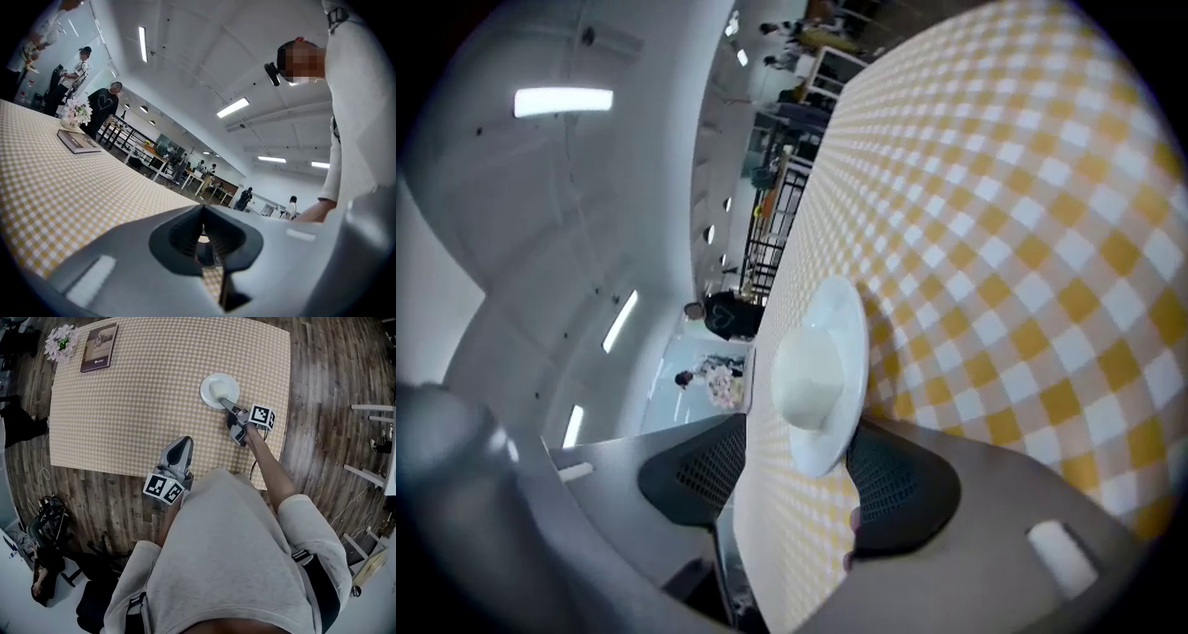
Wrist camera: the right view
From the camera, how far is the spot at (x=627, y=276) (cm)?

309 centimeters

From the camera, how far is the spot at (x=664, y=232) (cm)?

290 centimeters

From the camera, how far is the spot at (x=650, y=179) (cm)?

213 centimeters

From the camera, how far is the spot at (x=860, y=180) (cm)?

16 centimeters

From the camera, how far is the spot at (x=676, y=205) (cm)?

261 centimeters

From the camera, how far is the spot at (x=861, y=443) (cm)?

9 centimeters

